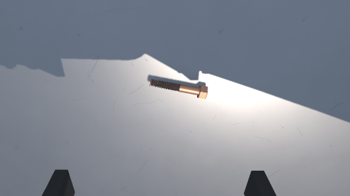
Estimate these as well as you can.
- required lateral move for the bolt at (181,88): right
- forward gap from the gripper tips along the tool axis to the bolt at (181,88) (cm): 8
